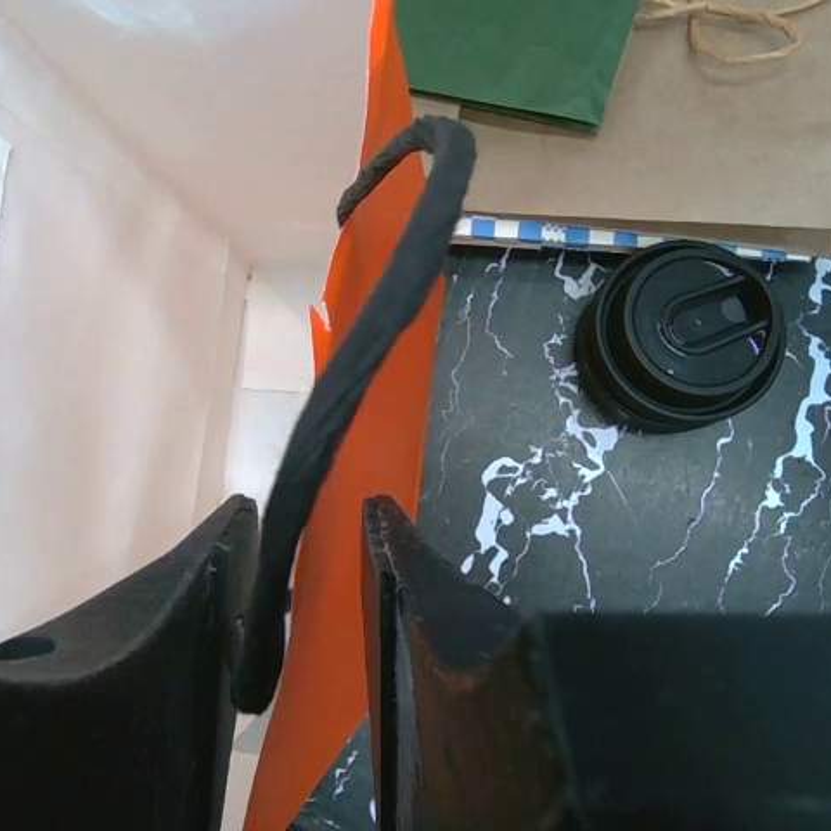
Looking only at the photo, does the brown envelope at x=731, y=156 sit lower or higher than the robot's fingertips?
higher

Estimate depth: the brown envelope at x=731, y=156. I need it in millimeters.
347 mm

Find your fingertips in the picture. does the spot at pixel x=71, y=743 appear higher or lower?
lower

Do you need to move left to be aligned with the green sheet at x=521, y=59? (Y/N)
N

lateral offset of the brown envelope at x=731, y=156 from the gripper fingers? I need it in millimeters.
192 mm right

